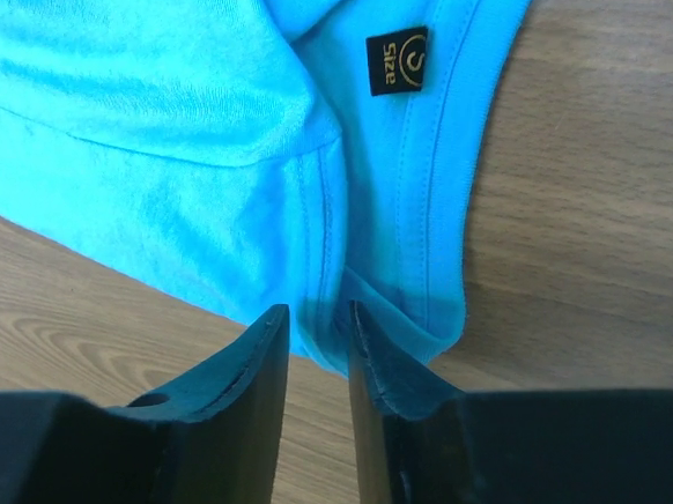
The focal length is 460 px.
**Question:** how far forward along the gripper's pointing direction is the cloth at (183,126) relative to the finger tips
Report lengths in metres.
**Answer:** The cloth at (183,126): 0.052 metres.

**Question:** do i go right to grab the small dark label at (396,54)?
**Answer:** yes

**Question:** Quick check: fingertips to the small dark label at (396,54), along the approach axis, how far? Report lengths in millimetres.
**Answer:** Still 44 millimetres.

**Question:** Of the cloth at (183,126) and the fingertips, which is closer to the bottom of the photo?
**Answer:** The fingertips are closer to the bottom edge than the cloth at (183,126).

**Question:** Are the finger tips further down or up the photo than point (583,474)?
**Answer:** The finger tips are further up in the photo.

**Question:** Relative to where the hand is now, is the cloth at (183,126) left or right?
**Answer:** Left.

